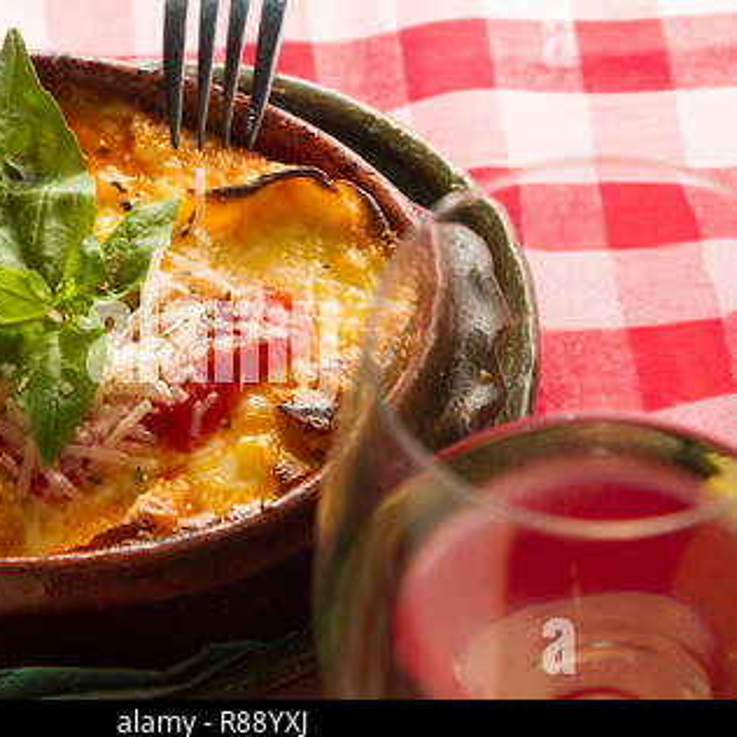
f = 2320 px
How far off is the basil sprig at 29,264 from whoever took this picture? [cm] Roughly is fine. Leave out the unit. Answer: 49
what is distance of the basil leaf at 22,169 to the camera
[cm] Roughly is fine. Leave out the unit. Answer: 51
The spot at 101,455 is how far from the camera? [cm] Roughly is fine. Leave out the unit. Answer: 47
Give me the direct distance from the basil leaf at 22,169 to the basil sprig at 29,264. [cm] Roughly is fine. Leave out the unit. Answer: 3
